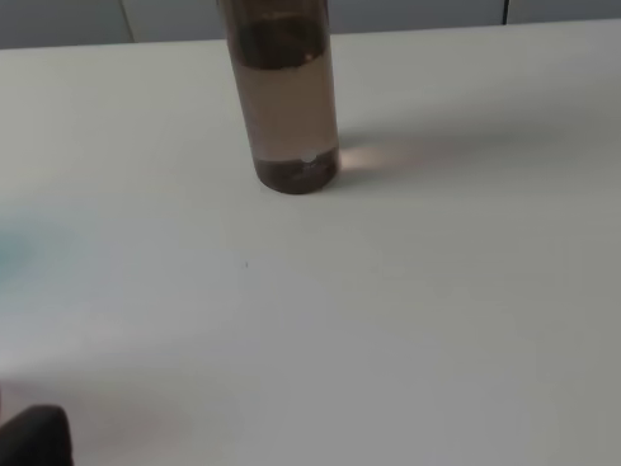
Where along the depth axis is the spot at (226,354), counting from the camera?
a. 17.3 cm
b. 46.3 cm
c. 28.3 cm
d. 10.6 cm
b
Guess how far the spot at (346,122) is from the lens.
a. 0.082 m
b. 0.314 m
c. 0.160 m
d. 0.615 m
d
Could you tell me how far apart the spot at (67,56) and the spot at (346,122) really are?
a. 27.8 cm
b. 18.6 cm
a
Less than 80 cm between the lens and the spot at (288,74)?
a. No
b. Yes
b
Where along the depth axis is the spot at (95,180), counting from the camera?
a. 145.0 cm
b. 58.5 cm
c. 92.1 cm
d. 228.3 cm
b
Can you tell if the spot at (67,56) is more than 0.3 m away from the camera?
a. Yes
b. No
a
